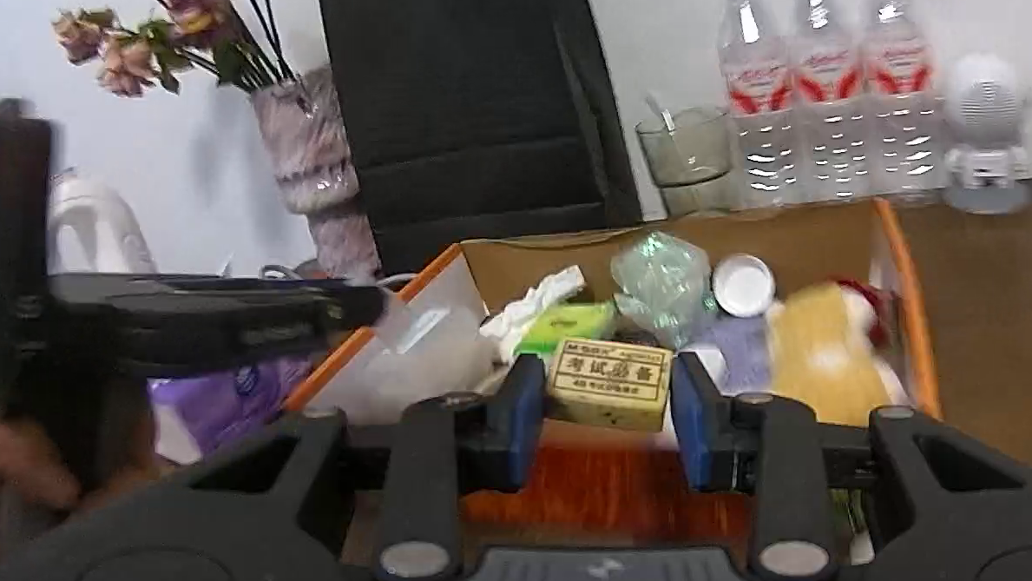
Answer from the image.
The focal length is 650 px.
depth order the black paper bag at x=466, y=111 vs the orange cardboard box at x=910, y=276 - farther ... black paper bag
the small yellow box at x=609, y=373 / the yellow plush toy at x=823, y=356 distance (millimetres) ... 183
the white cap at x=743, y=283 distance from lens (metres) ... 0.44
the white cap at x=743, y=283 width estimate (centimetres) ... 4
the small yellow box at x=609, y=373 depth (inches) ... 5
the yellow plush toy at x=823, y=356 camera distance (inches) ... 11
